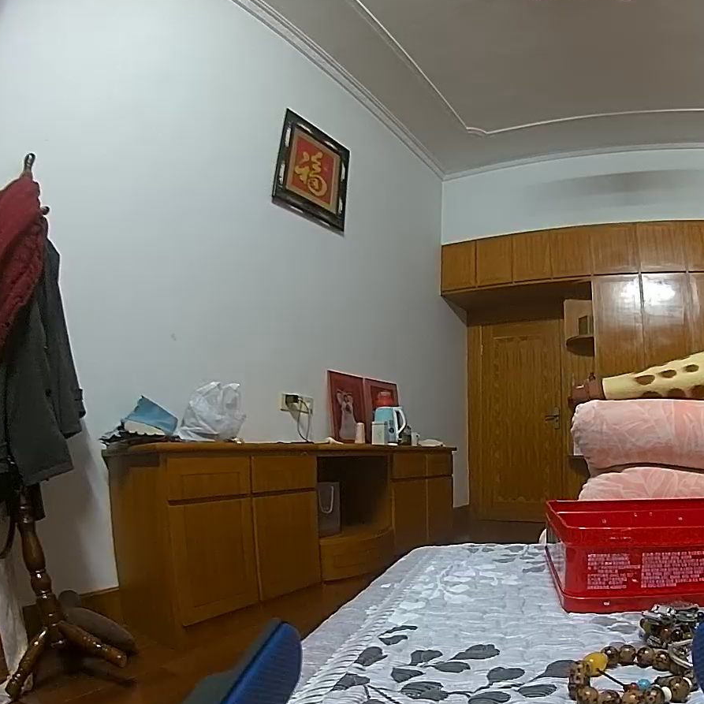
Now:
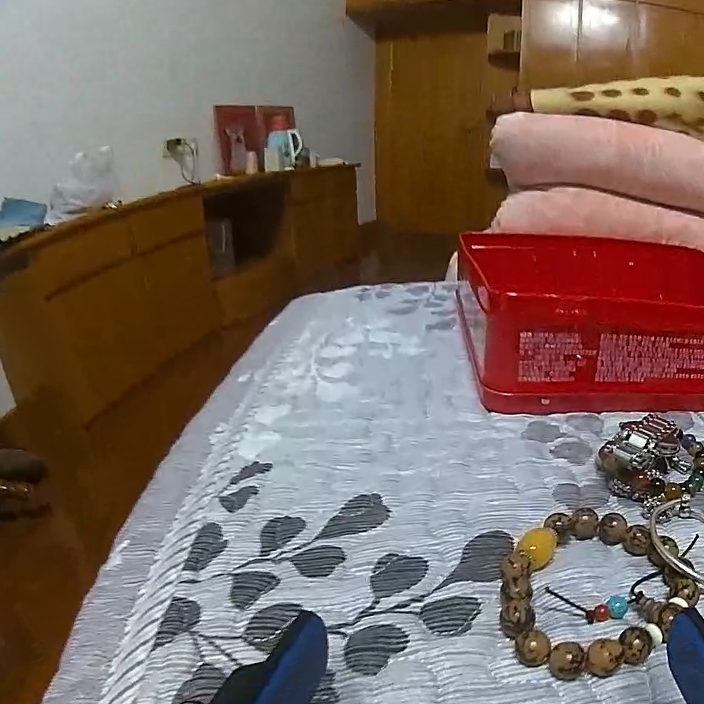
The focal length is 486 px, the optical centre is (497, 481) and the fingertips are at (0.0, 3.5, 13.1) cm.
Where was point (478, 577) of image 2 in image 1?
[555, 676]
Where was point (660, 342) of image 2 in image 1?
[685, 555]
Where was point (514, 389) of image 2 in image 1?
[584, 594]
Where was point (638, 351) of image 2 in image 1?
[670, 563]
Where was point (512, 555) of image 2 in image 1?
[577, 662]
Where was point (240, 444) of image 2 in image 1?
[390, 616]
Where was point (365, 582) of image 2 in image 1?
[483, 676]
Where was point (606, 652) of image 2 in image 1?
[633, 694]
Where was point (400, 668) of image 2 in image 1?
out of view
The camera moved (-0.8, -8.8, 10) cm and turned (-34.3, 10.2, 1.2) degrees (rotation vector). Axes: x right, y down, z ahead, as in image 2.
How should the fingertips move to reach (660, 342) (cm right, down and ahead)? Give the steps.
Match in image 1: (685, 555)
Lens distortion: too large to triangulate
Depth by eye ≈ 24.9 cm
Right of the camera ≈ 8.9 cm
Down from the camera ≈ -7.7 cm
From the fingertips = (right, down, depth) - fingertips = (8.9, -7.7, 24.9) - (0.0, 3.5, 13.1) = (8.9, -11.2, 11.8) cm
Between the fingers? no
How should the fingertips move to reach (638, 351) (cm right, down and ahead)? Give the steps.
Match in image 1: (670, 563)
Lens distortion: too large to triangulate
Depth by eye ≈ 25.1 cm
Right of the camera ≈ 7.7 cm
Down from the camera ≈ -7.1 cm
From the fingertips = (right, down, depth) - fingertips = (7.7, -7.1, 25.1) - (0.0, 3.5, 13.1) = (7.7, -10.6, 12.0) cm
Between the fingers? no
